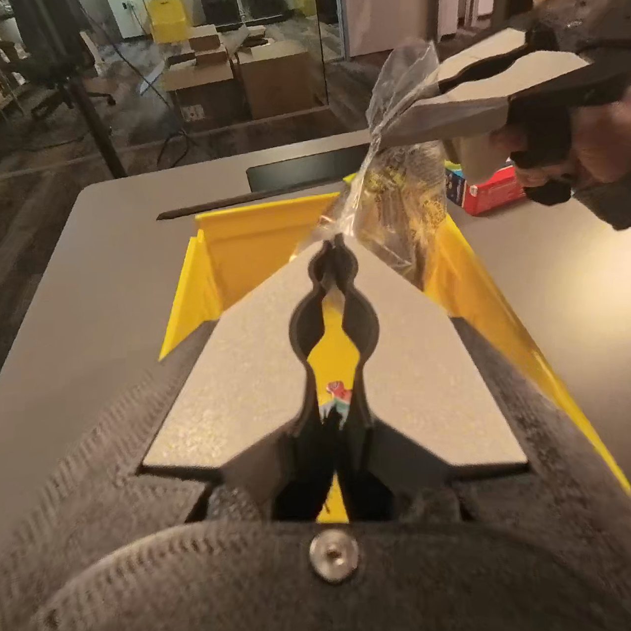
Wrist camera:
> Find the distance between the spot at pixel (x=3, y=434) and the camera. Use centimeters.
About 35.1 centimeters.
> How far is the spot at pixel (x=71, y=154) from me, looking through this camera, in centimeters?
About 276.4 centimeters.
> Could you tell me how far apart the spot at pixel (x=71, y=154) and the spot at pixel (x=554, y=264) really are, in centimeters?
About 323.0 centimeters.
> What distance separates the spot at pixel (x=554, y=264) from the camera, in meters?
About 0.399 meters.
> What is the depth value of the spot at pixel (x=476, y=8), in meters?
About 3.913 meters.
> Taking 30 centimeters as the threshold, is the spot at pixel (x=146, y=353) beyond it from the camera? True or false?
True.
